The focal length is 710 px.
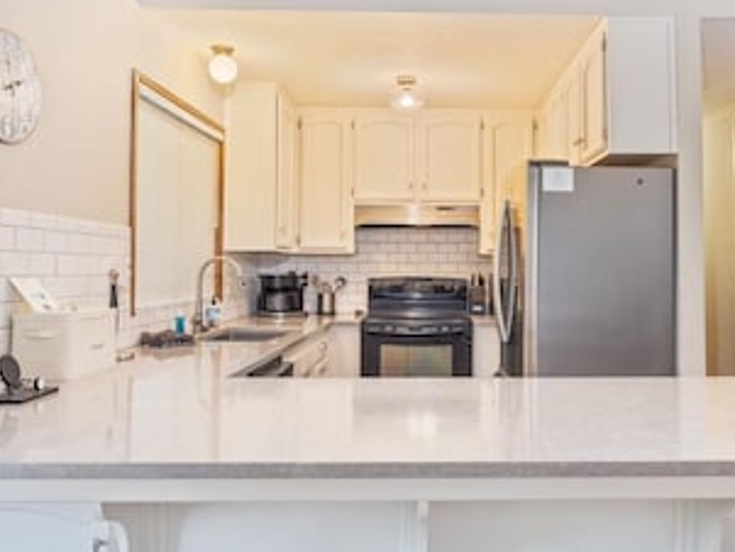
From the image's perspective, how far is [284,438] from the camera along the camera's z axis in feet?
4.50

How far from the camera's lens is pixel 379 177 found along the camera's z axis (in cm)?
450

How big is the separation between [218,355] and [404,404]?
121cm

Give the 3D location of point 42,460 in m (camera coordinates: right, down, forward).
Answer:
(-0.52, 0.29, 1.26)

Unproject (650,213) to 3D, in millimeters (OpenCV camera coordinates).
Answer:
(1194, -262, 2848)

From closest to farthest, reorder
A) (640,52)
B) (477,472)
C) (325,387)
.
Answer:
(477,472), (325,387), (640,52)

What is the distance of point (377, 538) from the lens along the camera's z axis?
1.54 meters

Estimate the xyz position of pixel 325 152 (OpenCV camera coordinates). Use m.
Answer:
(-0.24, -0.80, 4.56)

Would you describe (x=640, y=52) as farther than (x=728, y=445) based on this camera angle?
Yes

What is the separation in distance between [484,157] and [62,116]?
2676mm

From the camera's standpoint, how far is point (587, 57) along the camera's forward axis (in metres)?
3.06

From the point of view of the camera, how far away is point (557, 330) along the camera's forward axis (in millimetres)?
2896

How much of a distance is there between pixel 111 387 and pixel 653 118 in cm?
226

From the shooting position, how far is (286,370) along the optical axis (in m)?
2.99

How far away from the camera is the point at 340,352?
4167 millimetres

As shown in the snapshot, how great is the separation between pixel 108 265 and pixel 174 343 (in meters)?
0.45

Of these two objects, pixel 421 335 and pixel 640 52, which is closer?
pixel 640 52

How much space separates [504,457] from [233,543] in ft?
2.18

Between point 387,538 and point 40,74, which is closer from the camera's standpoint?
point 387,538

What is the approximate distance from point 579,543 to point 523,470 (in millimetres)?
463

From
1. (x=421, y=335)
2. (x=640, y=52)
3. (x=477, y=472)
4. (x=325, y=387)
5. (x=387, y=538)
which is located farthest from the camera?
(x=421, y=335)

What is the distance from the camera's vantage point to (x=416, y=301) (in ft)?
14.2

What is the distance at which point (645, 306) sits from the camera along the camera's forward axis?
286 centimetres
